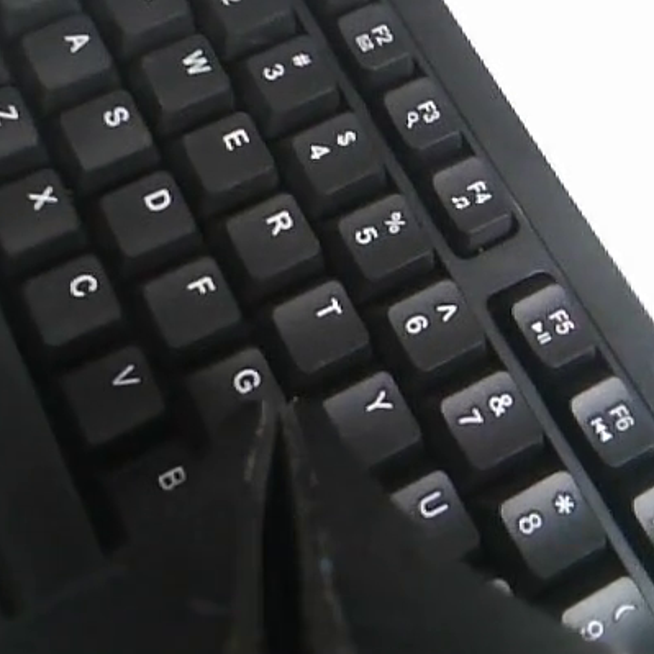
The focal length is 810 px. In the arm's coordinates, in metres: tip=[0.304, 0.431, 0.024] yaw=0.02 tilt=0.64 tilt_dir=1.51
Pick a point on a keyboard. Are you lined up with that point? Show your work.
Keyboard: pixel (153, 210)
Spot straight below the gripper: (267, 504)
Error right in the picture ≈ -0.022 m
Error up in the picture ≈ 0.051 m
Picture right, in the arm's axes = (cos(yaw), sin(yaw)) = (cos(0.02), sin(0.02)) = (1.000, 0.020)
Picture up, in the arm's axes = (-sin(yaw), cos(yaw)) = (-0.020, 1.000)
Move = error right × picture right + error up × picture up = -0.022 × (1.000, 0.020) + 0.051 × (-0.020, 1.000) = (-0.023, 0.051) m
Goal = tip + move = (0.304, 0.431) + (-0.023, 0.051) = (0.281, 0.482) m
Length of the move = √((-0.023)² + 0.051²) = 0.056 m
Lined up (within 0.02 m)? 0.056 ≥ 0.02, so no
